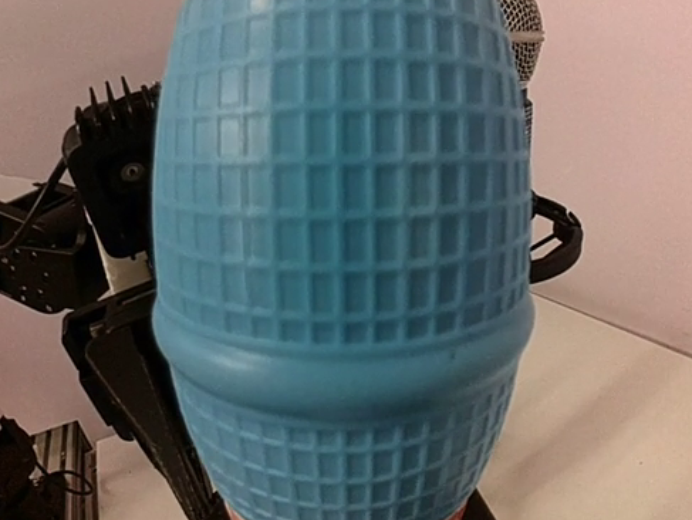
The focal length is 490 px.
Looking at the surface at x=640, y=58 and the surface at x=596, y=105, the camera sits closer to the surface at x=640, y=58.
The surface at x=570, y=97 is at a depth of 592 mm.
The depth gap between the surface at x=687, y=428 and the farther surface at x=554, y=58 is 177 mm.
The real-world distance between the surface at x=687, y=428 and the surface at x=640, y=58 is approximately 422 mm.
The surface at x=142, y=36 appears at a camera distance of 529 mm.
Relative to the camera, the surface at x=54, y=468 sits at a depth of 540 mm.
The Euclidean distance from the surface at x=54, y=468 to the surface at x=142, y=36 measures 578 mm.
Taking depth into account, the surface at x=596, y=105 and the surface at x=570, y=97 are 45 mm apart.
